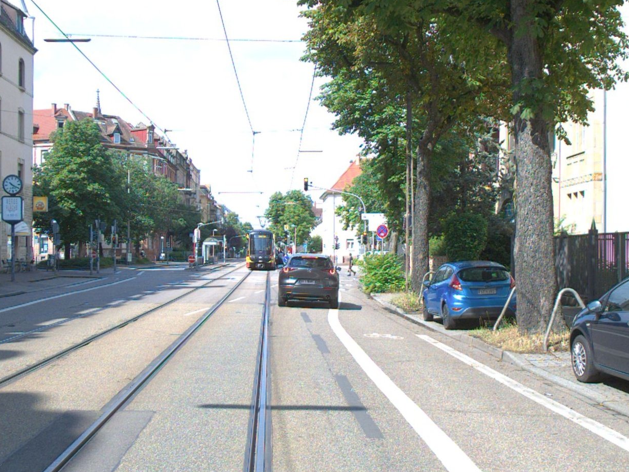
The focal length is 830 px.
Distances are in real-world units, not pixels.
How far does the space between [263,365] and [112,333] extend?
5.10m

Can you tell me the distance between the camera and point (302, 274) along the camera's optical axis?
23.5 metres

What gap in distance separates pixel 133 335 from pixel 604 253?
1336cm

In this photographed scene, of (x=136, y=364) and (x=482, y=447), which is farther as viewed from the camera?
(x=136, y=364)

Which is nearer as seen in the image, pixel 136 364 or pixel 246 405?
pixel 246 405

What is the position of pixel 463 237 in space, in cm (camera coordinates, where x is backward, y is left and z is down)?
(-3733, -669, 6)

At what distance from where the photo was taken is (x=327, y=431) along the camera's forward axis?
23.4 feet

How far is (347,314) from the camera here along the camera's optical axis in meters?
22.0

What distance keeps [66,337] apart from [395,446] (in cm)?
950

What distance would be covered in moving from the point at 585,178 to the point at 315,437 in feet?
115

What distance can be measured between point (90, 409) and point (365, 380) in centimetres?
359

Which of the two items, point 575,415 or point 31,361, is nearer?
point 575,415

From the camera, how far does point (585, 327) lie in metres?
10.8

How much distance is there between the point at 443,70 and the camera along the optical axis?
78.9 feet

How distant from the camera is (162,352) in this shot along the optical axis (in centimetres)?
1273

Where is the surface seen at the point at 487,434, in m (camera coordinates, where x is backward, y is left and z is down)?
(-7.34, -1.53, 1.68)

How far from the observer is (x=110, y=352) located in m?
12.6

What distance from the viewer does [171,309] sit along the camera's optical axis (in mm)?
22607

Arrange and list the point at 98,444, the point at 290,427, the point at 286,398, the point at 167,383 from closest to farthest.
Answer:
the point at 98,444, the point at 290,427, the point at 286,398, the point at 167,383

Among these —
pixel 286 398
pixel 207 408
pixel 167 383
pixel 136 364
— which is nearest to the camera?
pixel 207 408

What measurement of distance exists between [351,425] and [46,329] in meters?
10.6

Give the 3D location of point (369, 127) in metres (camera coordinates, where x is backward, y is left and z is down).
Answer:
(-37.16, -2.43, -4.65)

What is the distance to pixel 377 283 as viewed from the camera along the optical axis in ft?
116
